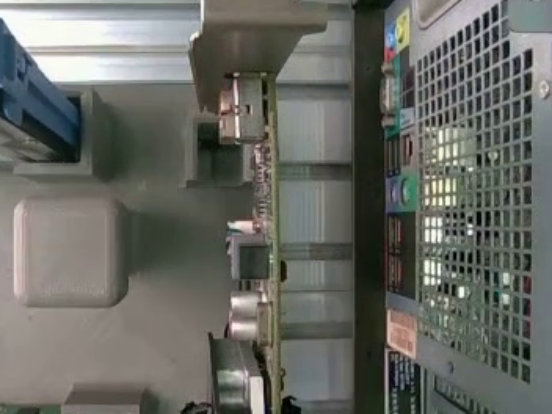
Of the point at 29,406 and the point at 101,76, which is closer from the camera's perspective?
the point at 29,406

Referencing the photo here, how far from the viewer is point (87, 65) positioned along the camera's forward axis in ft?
0.968

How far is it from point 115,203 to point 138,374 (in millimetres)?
158

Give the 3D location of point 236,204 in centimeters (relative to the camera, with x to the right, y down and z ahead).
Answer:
(-2.0, -0.1, 29.9)

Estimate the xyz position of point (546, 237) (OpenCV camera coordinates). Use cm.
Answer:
(6.9, 0.8, 16.4)

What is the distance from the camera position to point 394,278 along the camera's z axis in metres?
0.281

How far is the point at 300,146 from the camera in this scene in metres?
0.308

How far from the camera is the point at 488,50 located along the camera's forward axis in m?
0.198

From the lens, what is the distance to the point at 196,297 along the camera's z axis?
294 mm

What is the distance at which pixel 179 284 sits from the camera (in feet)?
0.962

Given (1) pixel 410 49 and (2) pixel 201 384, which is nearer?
(1) pixel 410 49

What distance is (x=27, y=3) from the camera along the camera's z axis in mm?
293

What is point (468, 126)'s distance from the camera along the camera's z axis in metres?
0.212

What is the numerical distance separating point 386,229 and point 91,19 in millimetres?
172

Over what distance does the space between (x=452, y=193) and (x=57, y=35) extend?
0.197m

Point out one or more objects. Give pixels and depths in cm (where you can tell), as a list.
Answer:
- silver metal bracket [246,7]
- tray [71,250]: 15.2 cm
- gpu [262,179]
- case [482,179]: 20.1 cm

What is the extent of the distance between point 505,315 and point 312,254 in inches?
5.20

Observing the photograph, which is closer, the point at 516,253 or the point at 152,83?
the point at 516,253
